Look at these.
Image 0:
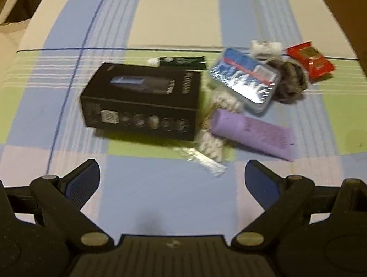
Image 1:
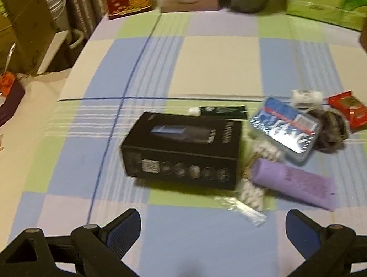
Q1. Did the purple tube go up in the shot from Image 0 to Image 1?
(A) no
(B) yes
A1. (A) no

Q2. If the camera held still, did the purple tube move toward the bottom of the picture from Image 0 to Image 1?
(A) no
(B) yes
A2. (B) yes

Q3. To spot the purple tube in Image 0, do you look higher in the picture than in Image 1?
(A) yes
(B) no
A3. (A) yes

